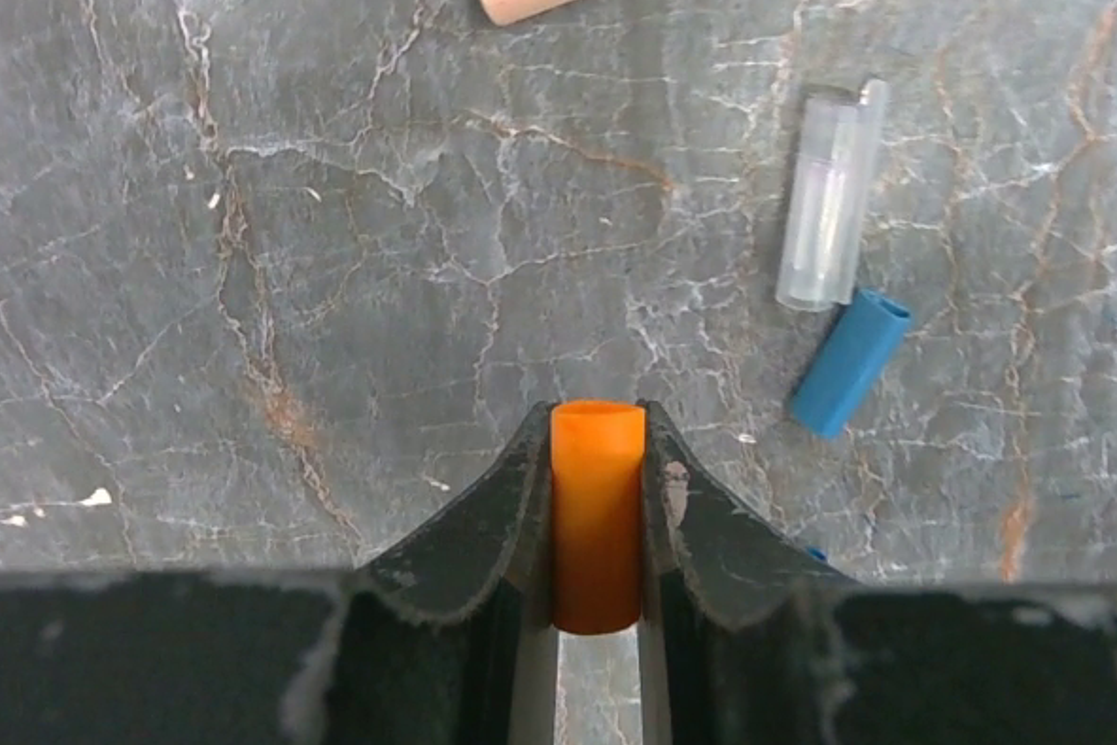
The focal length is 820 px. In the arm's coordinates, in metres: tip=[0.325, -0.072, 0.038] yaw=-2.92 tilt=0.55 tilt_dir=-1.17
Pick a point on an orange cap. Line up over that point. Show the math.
Orange cap: at (598, 524)
Where the gripper would land: (614, 357)
Gap right in the image: about 0.005 m
Gap up in the image: about 0.006 m (as if seen from straight overhead; perspective puts the point's pixel below the landing spot)
Image right, in the arm's axes = (cos(yaw), sin(yaw)) = (cos(-2.92), sin(-2.92)) = (-0.976, -0.220)
Image up, in the arm's axes = (-sin(yaw), cos(yaw)) = (0.220, -0.976)
Move = gap right * image right + gap up * image up = 0.005 * (-0.976, -0.220) + 0.006 * (0.220, -0.976) = (-0.004, -0.007) m
Target = tip + move = (0.325, -0.072) + (-0.004, -0.007) = (0.321, -0.079) m
Distance to move = sqrt((-0.004)^2 + (-0.007)^2) = 0.008 m
Lined up before moving (within 0.02 m)? 0.008 < 0.02, so yes
